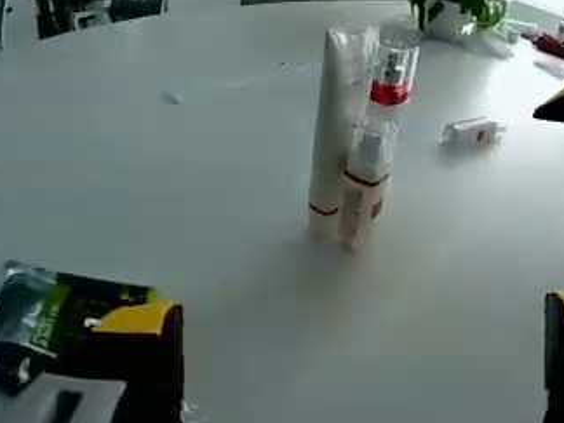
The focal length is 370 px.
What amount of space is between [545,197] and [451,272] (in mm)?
201

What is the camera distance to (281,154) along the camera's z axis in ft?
1.40

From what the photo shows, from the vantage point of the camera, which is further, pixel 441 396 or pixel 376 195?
pixel 376 195

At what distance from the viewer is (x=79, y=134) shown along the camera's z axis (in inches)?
17.09

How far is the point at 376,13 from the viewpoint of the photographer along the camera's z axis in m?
1.20

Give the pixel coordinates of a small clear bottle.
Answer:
(469, 129)

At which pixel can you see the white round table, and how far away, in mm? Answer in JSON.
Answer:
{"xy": [110, 152], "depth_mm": 410}

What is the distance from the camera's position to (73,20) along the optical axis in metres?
1.74

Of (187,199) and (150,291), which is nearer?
(150,291)

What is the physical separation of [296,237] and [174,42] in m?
0.63

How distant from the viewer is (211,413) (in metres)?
0.21

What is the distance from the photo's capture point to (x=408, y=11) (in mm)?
1345

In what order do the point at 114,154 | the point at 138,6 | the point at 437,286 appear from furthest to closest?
1. the point at 138,6
2. the point at 114,154
3. the point at 437,286

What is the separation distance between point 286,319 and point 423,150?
0.30 meters

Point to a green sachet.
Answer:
(40, 315)

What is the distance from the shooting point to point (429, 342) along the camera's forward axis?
24.4cm

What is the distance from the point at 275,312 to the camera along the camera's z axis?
0.879ft

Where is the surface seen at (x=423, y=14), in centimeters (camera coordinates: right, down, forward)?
(40.7, -57.4, 91.0)

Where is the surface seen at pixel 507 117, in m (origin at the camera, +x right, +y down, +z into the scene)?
(0.394, -0.154, 0.543)

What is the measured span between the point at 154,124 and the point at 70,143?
0.395 ft
